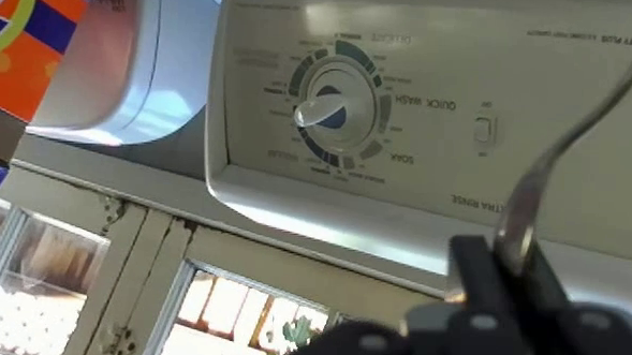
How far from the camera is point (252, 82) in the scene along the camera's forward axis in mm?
637

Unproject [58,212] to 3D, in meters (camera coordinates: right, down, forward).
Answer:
(-0.385, 0.054, 1.198)

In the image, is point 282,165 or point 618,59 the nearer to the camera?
point 618,59

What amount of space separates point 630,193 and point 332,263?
504mm

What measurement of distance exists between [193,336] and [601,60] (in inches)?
31.24

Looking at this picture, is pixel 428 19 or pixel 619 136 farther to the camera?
pixel 428 19

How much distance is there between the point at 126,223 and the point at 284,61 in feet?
1.90

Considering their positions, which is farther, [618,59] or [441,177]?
[441,177]

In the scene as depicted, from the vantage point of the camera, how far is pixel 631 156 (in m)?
0.45

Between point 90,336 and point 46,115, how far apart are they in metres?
0.41

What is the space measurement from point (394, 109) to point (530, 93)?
0.10 metres

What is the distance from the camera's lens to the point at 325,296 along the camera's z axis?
922 mm

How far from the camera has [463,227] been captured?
0.52 m

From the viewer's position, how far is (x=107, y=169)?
43.83 inches

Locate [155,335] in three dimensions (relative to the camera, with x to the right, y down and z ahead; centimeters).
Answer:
(-21.3, 21.0, 104.9)

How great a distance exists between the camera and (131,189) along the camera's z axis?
108.2 cm

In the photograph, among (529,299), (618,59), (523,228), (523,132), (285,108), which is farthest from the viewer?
(285,108)

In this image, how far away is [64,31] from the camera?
2.263ft

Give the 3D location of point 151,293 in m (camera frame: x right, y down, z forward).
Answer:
(-0.220, 0.156, 1.064)

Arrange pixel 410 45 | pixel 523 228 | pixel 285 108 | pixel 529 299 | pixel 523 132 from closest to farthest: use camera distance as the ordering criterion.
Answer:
pixel 529 299 < pixel 523 228 < pixel 523 132 < pixel 410 45 < pixel 285 108

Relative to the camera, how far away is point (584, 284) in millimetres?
468

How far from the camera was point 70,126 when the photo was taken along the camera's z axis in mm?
801
